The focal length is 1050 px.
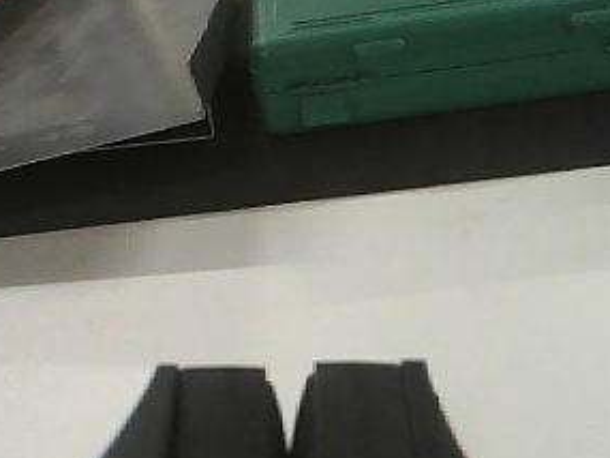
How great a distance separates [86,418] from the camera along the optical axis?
552mm

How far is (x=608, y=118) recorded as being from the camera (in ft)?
2.54

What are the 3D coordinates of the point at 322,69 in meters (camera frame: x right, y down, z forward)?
(0.013, -0.117, 0.768)

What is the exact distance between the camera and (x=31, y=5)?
128.7 centimetres

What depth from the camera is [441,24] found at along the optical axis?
0.76 metres

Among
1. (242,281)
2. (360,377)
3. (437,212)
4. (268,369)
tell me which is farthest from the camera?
(437,212)

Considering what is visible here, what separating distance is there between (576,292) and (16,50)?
0.70 meters

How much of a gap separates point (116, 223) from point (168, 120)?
118mm

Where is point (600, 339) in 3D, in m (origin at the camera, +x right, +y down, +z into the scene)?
(0.154, 0.057, 0.558)

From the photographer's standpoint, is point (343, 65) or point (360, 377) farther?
point (343, 65)

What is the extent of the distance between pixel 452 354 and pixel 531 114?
283 mm

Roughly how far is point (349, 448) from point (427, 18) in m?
0.69

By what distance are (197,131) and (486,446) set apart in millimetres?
375

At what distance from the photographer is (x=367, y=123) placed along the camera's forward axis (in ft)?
2.59

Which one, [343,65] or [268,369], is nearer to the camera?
[268,369]

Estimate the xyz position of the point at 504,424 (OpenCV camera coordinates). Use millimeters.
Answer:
(93, 91, 501)

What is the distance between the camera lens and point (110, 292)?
0.68m

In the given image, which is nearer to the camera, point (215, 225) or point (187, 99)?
point (187, 99)

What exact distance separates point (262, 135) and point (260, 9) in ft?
0.39

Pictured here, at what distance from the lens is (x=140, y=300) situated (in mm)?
664

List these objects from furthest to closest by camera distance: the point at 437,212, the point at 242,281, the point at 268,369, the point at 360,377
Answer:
the point at 437,212
the point at 242,281
the point at 268,369
the point at 360,377

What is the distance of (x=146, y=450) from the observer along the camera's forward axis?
0.10 m

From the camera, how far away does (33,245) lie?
76.2 centimetres
